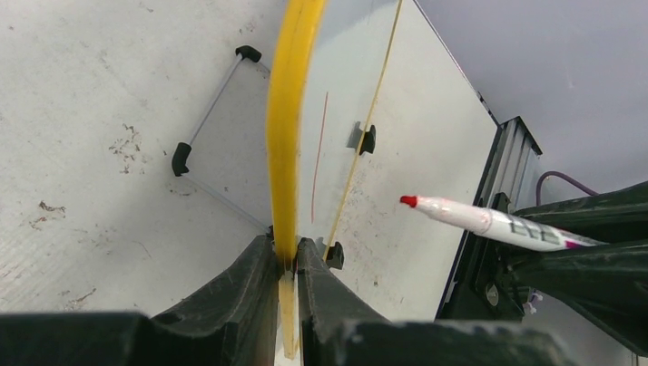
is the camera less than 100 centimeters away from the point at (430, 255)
Yep
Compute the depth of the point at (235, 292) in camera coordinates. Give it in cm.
Around 8.7 centimeters
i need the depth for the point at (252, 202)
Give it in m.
Around 0.331 meters
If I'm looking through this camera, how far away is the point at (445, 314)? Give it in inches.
Around 18.3 inches
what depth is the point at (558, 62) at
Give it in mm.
Around 674 millimeters
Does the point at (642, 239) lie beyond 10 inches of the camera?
Nope
